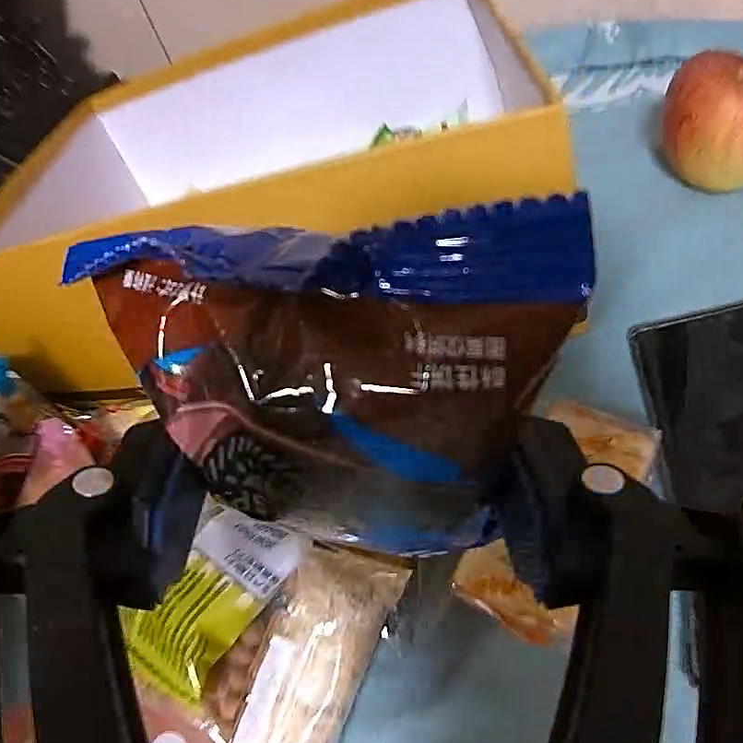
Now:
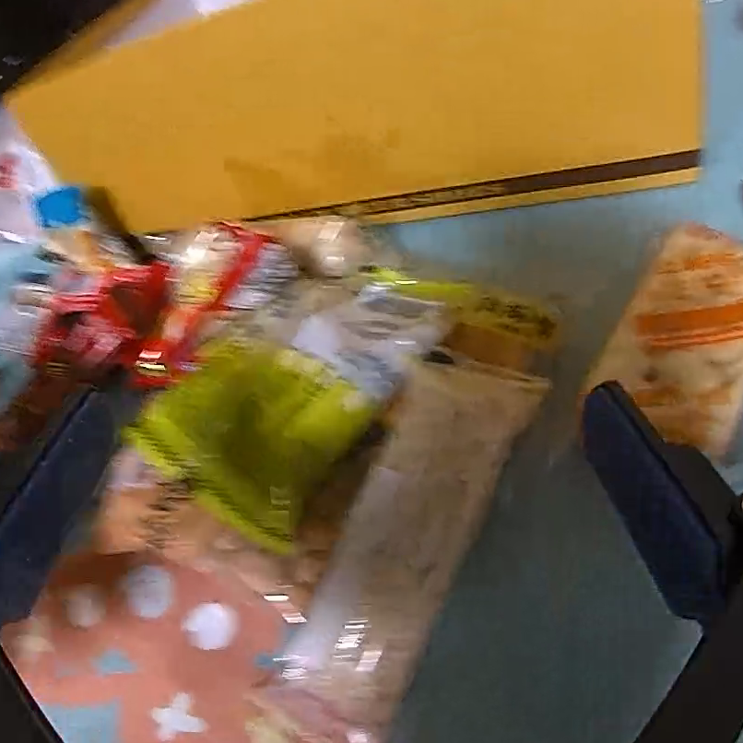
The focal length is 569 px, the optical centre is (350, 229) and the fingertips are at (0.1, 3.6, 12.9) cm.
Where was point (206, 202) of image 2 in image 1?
[123, 372]
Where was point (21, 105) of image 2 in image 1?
out of view
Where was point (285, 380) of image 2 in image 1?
[189, 581]
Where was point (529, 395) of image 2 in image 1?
[395, 581]
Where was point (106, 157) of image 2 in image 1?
[30, 329]
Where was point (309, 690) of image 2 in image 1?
out of view
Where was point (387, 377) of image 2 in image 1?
[269, 581]
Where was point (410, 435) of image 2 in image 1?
[297, 615]
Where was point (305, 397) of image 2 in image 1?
[204, 597]
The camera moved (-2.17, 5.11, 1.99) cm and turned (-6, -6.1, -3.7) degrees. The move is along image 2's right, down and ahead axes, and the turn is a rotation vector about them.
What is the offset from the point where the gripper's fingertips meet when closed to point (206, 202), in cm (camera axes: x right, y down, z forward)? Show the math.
Same point in image 1: (123, 372)
Lens distortion: too large to triangulate
Depth by eye ≈ 27.5 cm
Right of the camera = (x - centre x) × depth / focal length = (206 - 350) × 27.5 / 569 = -7.0 cm
Down from the camera = (y - centre y) × depth / focal length = (202 - 229) × 27.5 / 569 = -1.3 cm
From the fingertips = (right, down, depth) - fingertips = (-7.0, -1.3, 27.5) - (0.1, 3.6, 12.9) = (-7.1, -4.9, 14.6) cm
Between the fingers? no
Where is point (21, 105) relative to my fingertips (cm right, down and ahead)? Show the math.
Same point in image 1: out of view, so can't triangulate
Depth by eye ≈ 25.6 cm
Right of the camera ≈ -17.1 cm
Down from the camera ≈ -6.5 cm
From the fingertips = (right, down, depth) - fingertips = (-17.1, -6.5, 25.6) - (0.1, 3.6, 12.9) = (-17.2, -10.1, 12.7) cm
Between the fingers? no
